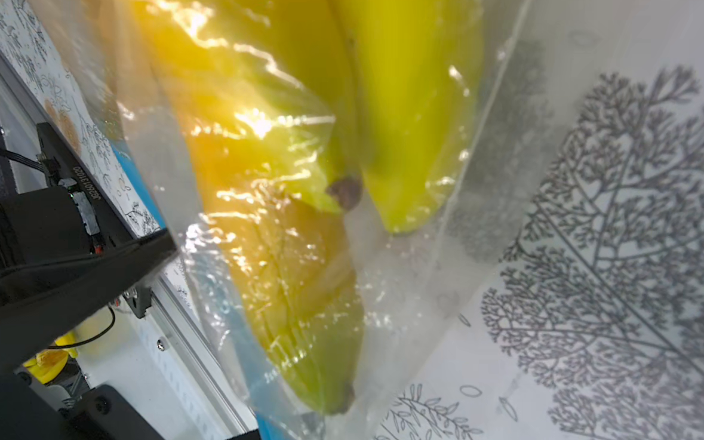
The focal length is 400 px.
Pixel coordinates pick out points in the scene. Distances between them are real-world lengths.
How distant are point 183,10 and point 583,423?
13.1 cm

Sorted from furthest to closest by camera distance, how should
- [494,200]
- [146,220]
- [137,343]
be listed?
1. [137,343]
2. [146,220]
3. [494,200]

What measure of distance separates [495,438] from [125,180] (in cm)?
26.9

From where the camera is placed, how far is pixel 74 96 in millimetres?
288

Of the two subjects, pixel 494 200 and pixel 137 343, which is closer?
pixel 494 200

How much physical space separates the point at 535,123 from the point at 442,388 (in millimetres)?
85

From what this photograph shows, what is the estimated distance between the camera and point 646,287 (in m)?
0.095

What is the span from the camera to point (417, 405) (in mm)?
149

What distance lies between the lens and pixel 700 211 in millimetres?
87

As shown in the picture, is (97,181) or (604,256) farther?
(97,181)

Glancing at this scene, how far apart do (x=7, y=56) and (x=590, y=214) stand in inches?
20.24

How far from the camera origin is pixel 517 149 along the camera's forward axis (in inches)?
4.13

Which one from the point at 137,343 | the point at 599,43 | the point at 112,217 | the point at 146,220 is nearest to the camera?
the point at 599,43

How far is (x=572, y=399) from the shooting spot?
112mm

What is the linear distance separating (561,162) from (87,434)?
0.170 metres

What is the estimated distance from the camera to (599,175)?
0.096m

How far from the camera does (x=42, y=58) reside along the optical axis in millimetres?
313

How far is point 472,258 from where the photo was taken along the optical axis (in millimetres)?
116

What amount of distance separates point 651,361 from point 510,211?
4.5 centimetres

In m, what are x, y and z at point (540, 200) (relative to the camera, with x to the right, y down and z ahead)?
(0.045, -0.004, 0.105)

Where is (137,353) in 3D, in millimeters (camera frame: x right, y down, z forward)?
(-224, 130, 386)

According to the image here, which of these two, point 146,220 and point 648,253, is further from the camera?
point 146,220

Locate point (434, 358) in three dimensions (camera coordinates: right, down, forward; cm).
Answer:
(2.8, 4.5, 13.8)
